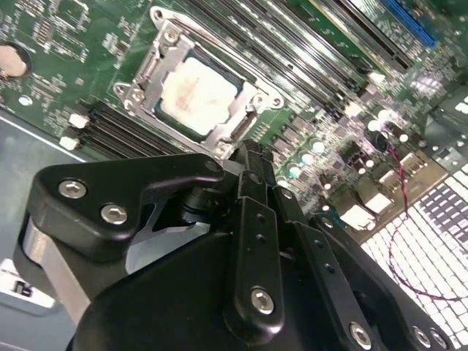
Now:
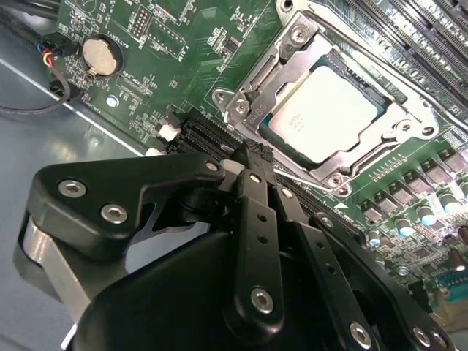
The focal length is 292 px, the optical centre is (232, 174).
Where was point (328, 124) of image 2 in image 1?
[205, 102]
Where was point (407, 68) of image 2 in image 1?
[250, 56]
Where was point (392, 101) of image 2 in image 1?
[245, 80]
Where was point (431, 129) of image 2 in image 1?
[278, 100]
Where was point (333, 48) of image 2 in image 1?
[195, 44]
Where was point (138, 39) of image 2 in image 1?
[43, 44]
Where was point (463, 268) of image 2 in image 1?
[327, 207]
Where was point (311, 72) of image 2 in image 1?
[183, 62]
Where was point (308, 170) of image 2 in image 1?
[199, 143]
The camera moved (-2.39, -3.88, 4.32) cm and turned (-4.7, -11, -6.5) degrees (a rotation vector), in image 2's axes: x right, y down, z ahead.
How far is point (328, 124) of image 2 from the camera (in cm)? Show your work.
Match in image 1: (205, 102)
Lens distortion: small
Without the rotation = (205, 102) rotated by (4.7, 11, 6.5) degrees = (271, 76)
Disparity in x = 271 - 328 = -57 px
Pixels from centre = 271 - 232 = 39 px
Depth = (focal length * move right - pixels from centre * move ahead) / disparity = (292 * (-2.39) - 39 * 4.32) / (-57) = (-697.88 - 168.48) / (-57) = -866.36 / (-57) = 15.2 cm
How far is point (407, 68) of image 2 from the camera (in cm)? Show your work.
Match in image 1: (250, 56)
Lens distortion: small
Without the rotation = (250, 56) rotated by (4.7, 11, 6.5) degrees = (325, 29)
Disparity in x = 325 - 407 = -82 px
Pixels from centre = 325 - 232 = 93 px
Depth = (focal length * move right - pixels from centre * move ahead) / disparity = (292 * (-2.39) - 93 * 4.32) / (-82) = (-697.88 - 401.76) / (-82) = -1099.64 / (-82) = 13.4 cm
